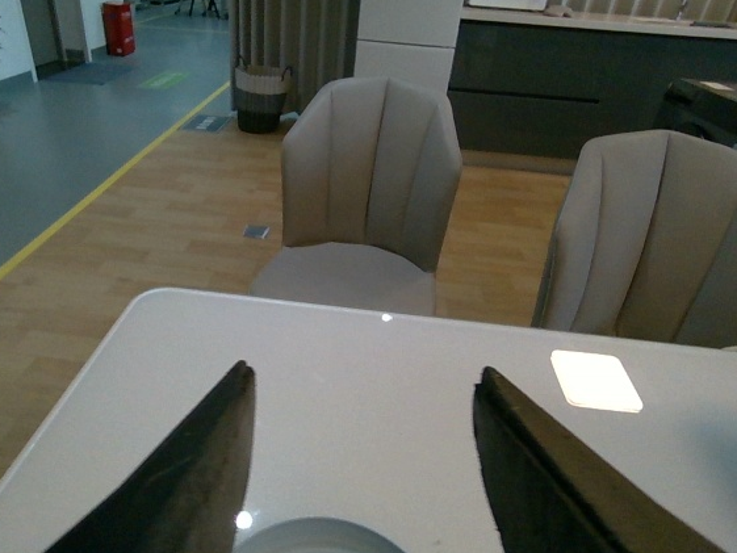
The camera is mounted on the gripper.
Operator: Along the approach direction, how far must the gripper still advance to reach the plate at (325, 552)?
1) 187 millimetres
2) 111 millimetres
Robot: 1)
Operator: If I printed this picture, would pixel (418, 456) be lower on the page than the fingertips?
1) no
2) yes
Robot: 2)
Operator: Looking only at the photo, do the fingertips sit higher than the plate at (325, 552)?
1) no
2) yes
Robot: 2)
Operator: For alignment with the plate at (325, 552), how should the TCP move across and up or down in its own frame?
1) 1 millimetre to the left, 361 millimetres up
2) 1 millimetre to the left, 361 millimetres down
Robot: 2)
